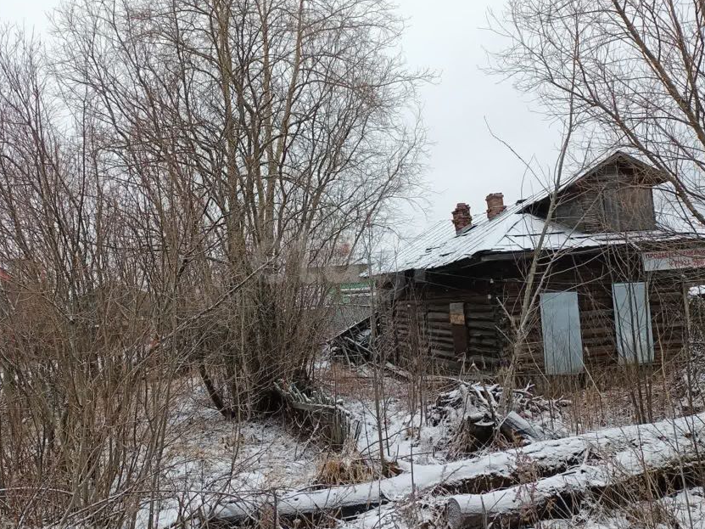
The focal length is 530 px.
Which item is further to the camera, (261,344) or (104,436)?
(261,344)

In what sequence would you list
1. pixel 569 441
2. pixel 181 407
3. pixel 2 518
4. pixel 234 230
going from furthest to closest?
pixel 234 230
pixel 181 407
pixel 569 441
pixel 2 518

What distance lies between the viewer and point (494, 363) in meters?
11.2

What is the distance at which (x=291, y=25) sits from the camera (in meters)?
10.7

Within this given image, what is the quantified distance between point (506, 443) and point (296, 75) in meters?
8.50

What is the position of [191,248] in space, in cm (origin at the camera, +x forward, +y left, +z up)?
(390, 120, 12)

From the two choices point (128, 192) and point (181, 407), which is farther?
point (181, 407)

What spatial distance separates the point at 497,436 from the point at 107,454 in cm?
400

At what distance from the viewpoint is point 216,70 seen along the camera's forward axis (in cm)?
1046

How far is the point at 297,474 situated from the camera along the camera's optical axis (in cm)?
639

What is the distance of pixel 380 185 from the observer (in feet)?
38.5

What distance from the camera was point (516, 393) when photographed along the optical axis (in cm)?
782

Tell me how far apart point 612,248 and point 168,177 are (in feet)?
20.2

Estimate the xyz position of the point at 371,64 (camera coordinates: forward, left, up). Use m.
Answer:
(11.40, -0.40, 4.30)

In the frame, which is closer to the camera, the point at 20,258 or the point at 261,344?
the point at 20,258

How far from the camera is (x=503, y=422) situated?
5946mm

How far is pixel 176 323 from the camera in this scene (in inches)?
144

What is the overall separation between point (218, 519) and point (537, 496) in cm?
242

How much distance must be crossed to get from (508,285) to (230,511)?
8.19 m

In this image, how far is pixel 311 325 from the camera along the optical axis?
9991 mm

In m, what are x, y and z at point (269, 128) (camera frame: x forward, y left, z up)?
(10.38, 1.64, 2.67)

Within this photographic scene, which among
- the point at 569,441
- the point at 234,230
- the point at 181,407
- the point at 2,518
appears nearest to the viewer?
the point at 2,518

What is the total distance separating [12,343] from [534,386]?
801 cm
